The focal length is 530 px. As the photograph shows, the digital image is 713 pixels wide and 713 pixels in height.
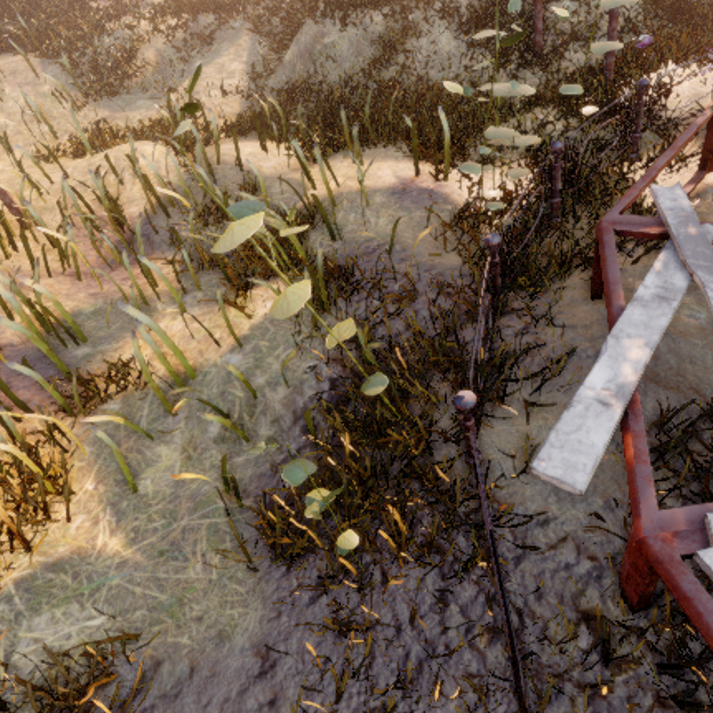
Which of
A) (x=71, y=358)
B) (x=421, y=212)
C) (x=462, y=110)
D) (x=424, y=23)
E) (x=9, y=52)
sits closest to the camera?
(x=71, y=358)

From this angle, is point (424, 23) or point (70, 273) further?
point (424, 23)

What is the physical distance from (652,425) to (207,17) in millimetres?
14913

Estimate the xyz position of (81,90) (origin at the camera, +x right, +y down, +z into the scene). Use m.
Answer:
(-6.73, -6.62, 13.62)

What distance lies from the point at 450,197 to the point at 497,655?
617 cm

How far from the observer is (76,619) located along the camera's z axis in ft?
14.0

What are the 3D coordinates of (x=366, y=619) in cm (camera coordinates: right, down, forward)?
(8, 172, 352)

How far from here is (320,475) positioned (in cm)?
457

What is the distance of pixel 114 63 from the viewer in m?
13.9

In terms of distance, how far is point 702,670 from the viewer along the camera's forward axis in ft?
9.93

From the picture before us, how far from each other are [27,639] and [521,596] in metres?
3.67

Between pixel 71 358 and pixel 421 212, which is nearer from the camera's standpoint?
pixel 71 358

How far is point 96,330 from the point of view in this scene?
7156 mm

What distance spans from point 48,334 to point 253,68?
8.92 meters

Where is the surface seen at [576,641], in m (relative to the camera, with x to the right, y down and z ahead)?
(1.40, 1.80, 3.28)

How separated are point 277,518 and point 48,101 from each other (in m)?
14.4

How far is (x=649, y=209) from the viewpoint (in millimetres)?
6617

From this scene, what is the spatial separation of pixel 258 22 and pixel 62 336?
34.0ft

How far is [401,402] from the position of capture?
466 centimetres

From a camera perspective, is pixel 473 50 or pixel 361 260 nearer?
pixel 361 260

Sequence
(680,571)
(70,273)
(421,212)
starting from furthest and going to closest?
(70,273)
(421,212)
(680,571)

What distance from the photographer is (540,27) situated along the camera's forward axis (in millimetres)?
9979

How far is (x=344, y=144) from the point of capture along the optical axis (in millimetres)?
9689
